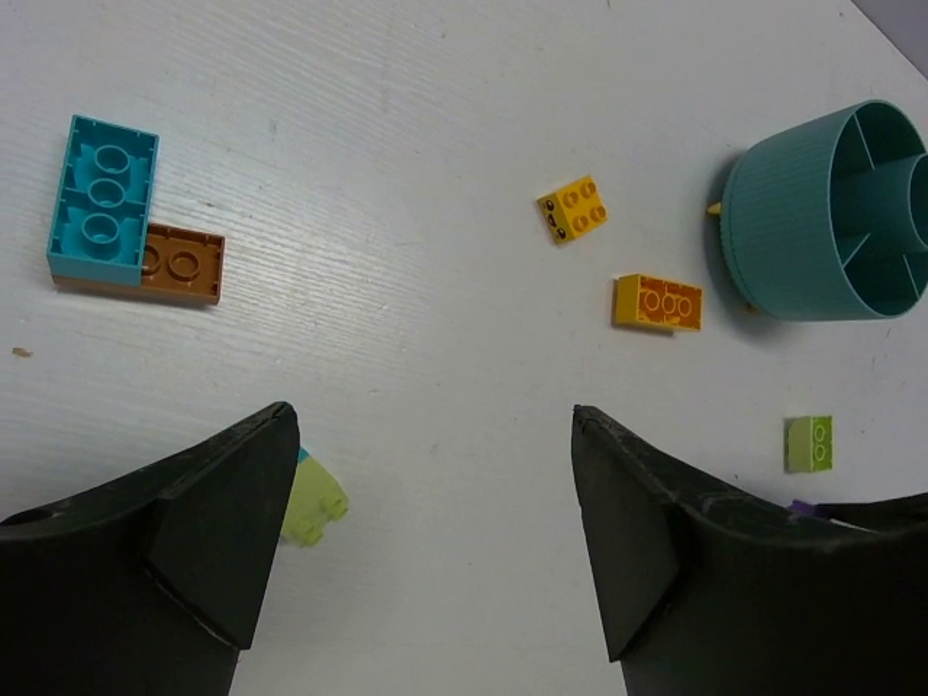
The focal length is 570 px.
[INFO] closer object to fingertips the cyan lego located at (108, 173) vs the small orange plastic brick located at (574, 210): The cyan lego
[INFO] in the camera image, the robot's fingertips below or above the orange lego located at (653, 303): Below
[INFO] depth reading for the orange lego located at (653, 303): 384 mm
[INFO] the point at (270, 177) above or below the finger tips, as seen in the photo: Above
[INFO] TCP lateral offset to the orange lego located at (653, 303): 139 mm to the right
